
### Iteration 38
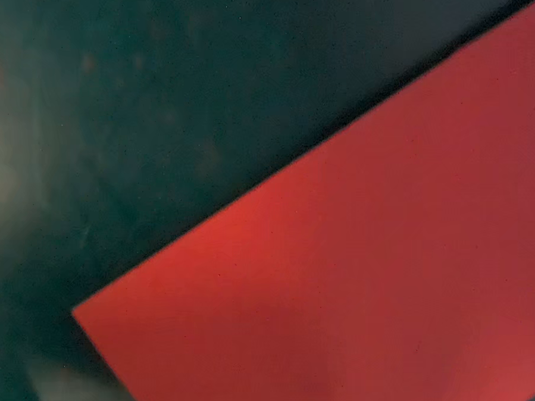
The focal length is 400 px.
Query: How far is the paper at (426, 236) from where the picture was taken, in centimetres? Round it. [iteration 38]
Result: 11 centimeters

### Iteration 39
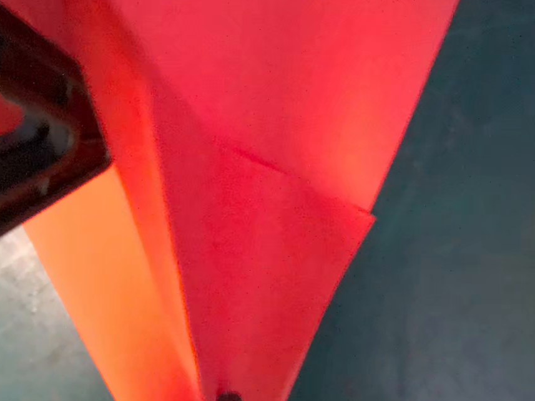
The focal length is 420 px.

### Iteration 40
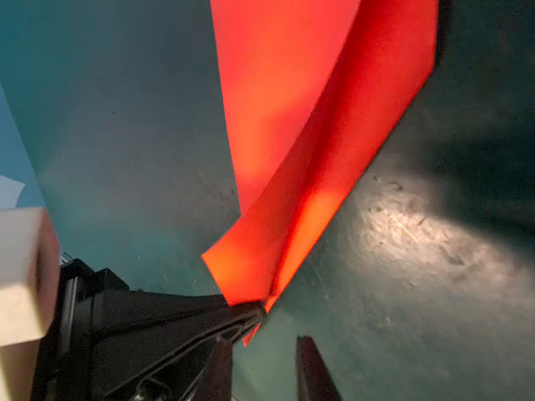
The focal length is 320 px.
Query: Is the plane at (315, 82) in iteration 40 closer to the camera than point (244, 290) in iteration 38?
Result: nope
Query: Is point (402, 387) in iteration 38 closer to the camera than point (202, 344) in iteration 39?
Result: nope

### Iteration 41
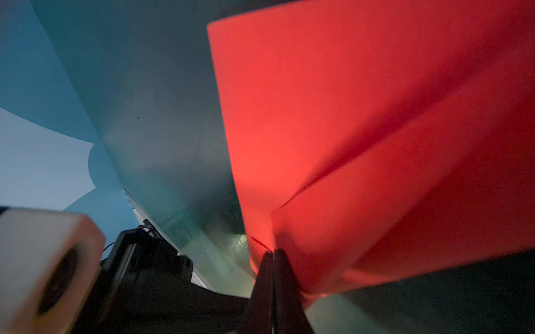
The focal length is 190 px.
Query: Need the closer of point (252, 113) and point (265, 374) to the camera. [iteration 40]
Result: point (252, 113)
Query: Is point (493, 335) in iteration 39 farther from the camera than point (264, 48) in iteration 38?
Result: yep

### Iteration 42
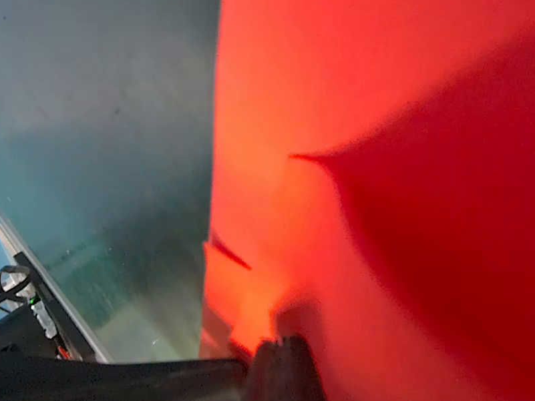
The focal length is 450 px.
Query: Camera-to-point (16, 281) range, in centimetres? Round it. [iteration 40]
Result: 9 centimeters

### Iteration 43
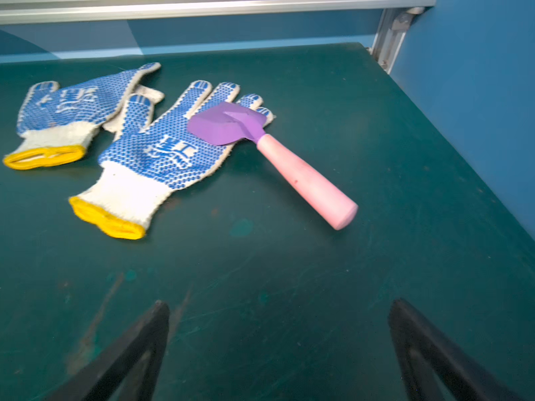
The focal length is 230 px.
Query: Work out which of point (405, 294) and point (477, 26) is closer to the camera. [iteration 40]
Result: point (477, 26)
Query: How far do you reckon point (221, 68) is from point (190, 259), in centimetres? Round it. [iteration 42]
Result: 7 centimeters
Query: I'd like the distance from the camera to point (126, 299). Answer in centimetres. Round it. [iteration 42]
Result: 21 centimeters
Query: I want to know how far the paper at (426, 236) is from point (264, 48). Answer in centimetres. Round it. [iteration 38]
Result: 6 centimeters
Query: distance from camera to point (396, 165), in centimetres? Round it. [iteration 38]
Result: 10 centimeters
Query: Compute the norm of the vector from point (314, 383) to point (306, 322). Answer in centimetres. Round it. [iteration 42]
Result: 1 centimeter
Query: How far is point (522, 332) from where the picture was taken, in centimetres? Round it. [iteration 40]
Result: 10 centimeters
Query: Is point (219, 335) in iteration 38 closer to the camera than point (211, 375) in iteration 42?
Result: yep
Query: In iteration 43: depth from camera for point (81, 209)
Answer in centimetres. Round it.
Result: 18 centimeters
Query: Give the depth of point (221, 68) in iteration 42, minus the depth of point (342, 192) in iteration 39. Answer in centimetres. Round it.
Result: -2 centimeters
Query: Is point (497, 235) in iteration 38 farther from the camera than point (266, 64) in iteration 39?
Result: yep
